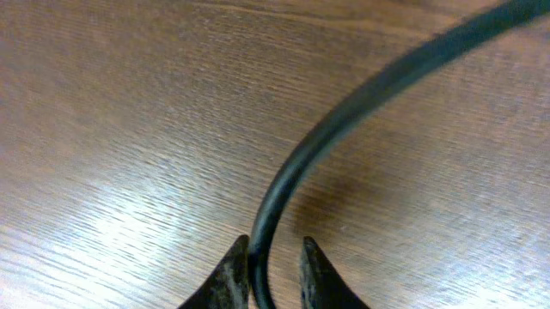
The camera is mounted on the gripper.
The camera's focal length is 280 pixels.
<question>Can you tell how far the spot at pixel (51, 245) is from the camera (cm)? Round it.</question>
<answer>15 centimeters</answer>
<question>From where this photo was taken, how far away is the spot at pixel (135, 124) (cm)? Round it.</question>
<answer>12 centimeters</answer>
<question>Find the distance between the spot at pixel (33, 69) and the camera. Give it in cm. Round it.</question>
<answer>14 centimeters</answer>
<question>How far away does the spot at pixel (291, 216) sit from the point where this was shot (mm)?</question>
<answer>106 millimeters</answer>
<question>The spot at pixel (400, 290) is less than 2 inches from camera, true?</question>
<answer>no</answer>
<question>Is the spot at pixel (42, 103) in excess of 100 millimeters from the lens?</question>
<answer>yes</answer>
